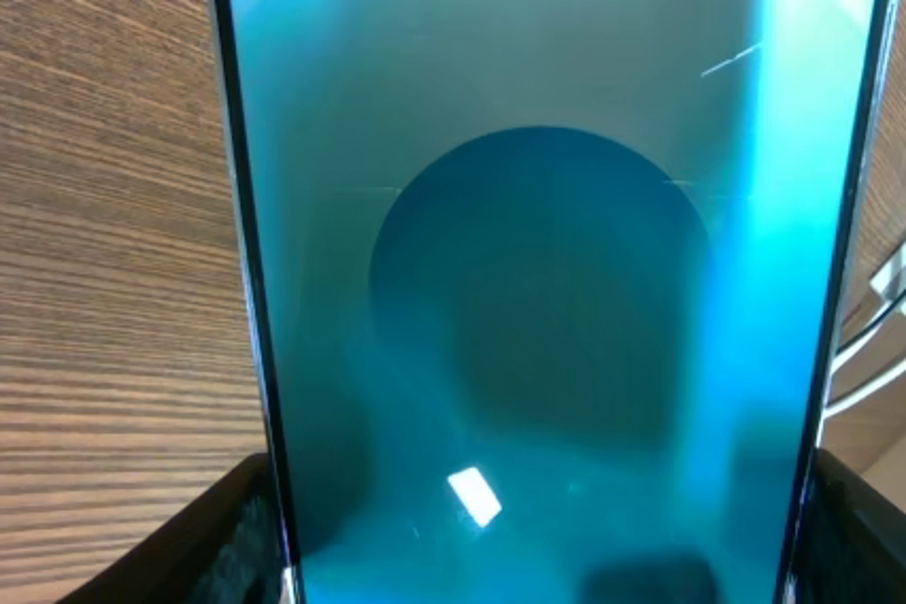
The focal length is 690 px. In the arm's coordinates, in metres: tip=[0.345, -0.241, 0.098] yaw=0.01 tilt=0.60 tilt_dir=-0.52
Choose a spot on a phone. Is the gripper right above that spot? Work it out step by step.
Phone: at (554, 54)
Spot straight below the gripper: (532, 491)
Error right in the picture ≈ 0.013 m
Error up in the picture ≈ 0.055 m
Picture right, in the arm's axes = (cos(yaw), sin(yaw)) = (cos(0.01), sin(0.01)) = (1.000, 0.010)
Picture up, in the arm's axes = (-sin(yaw), cos(yaw)) = (-0.010, 1.000)
Move = error right · picture right + error up · picture up = 0.013 · (1.000, 0.010) + 0.055 · (-0.010, 1.000) = (0.012, 0.055) m
New position = tip + move = (0.345, -0.241) + (0.012, 0.055) = (0.357, -0.186) m
Length of the move = √(0.012² + 0.055²) = 0.056 m
Lined up (within 0.02 m)? 0.056 ≥ 0.02, so no
